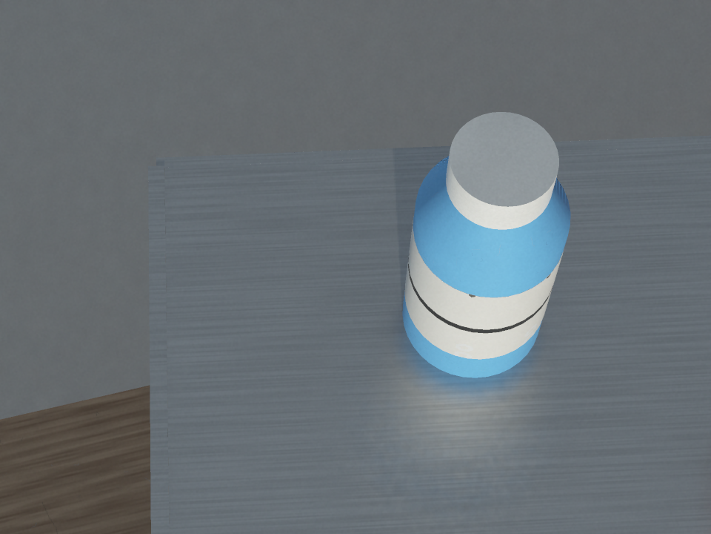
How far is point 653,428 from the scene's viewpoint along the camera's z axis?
1.712 ft

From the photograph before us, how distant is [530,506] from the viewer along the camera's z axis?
1.670 ft

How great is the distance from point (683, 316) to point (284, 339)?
0.429 ft

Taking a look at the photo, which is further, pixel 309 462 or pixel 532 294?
pixel 309 462

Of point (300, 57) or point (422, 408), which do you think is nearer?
point (422, 408)

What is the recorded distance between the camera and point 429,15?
75.99 inches

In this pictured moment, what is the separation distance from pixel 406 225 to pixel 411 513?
100mm

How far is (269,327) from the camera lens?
534 millimetres

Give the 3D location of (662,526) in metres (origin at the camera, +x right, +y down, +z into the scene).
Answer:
(0.094, 0.080, 0.507)

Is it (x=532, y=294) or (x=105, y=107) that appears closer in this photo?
(x=532, y=294)

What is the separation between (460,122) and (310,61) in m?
0.188

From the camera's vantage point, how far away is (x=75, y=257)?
1774mm

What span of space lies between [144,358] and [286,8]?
469 millimetres

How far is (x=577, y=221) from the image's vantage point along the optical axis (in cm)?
55.5

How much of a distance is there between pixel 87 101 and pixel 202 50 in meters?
0.146

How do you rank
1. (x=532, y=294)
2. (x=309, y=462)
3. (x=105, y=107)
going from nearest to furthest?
(x=532, y=294)
(x=309, y=462)
(x=105, y=107)

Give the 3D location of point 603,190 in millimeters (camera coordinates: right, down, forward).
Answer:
(84, -26, 561)

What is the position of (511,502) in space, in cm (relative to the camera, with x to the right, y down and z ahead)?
(4.8, 7.3, 50.9)

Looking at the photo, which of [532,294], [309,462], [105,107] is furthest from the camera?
[105,107]

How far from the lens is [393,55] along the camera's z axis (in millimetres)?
1903

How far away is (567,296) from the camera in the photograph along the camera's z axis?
1.778 feet

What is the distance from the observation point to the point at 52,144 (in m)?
1.837
